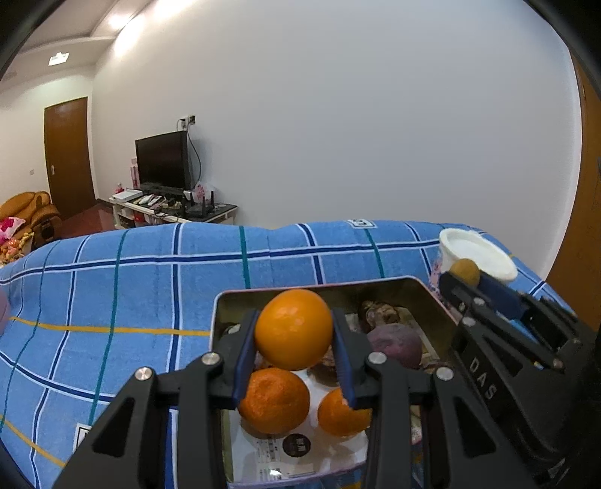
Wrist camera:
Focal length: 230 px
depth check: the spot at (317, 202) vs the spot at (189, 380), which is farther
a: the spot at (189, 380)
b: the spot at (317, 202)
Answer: b
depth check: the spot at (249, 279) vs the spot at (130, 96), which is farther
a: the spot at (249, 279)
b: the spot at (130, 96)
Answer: b
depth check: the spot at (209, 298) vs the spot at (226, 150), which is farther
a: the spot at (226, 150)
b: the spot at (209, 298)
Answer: a
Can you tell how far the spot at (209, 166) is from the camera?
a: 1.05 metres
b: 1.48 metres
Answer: b
